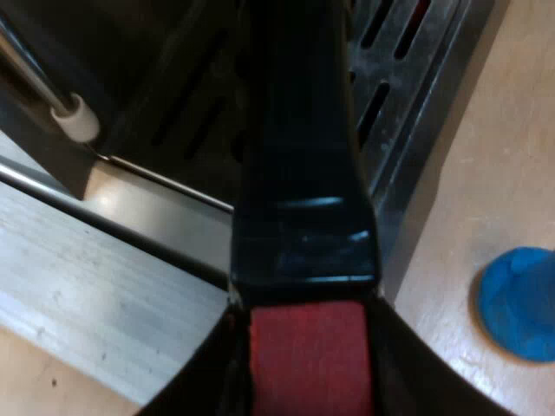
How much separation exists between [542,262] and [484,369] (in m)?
0.057

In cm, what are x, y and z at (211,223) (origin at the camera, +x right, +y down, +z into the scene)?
(-3.0, 0.1, 21.3)

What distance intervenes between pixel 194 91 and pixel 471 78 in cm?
12.6

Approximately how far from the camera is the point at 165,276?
20.9 centimetres

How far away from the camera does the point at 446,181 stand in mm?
268

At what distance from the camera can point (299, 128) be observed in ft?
0.336

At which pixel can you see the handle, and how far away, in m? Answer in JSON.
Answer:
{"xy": [303, 173], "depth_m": 0.097}

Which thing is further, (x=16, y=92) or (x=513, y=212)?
(x=513, y=212)

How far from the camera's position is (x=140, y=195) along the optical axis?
0.220 m

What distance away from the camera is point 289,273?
8.8cm

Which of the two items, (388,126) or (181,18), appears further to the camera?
(181,18)

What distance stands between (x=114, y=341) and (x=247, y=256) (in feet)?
0.435

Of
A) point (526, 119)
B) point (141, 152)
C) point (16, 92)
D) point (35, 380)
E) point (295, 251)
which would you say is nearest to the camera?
point (295, 251)

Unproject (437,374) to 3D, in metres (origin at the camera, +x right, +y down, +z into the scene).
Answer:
(0.024, 0.024, 0.083)

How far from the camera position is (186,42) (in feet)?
0.796

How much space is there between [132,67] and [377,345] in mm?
176

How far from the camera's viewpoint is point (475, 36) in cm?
23.7

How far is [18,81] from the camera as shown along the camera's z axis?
17.5cm
